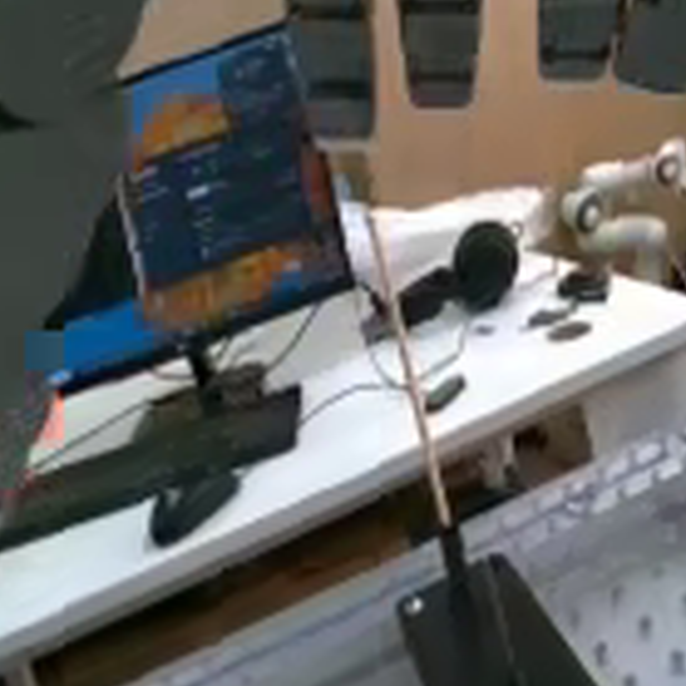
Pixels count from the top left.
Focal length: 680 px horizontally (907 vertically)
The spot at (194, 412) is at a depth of 1.035 meters.
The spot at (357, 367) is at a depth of 1.007 meters.
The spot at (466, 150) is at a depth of 2.678 meters.
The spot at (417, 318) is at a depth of 1.071 meters.
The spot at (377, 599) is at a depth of 0.412 meters.
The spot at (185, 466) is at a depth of 0.847 meters.
